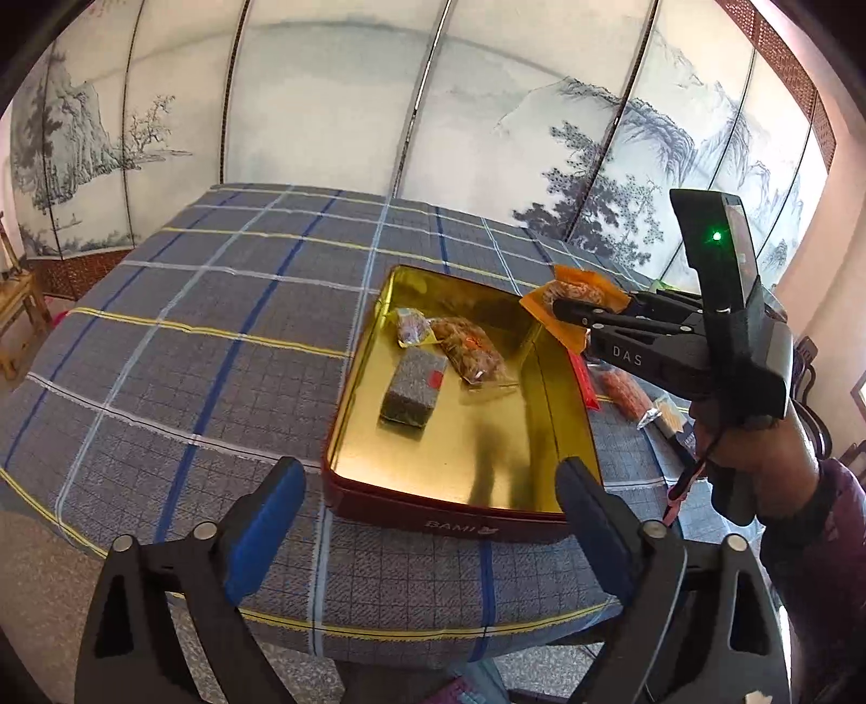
Facing the camera, which way do I nudge the grey block snack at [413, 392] so it gets nearer the orange snack packet at [590, 287], my right or left?
Answer: left
If tape were laid horizontally from the left edge of the picture, which would it reach only using more tape, the grey block snack or the orange snack packet at [590, 287]?
Answer: the orange snack packet
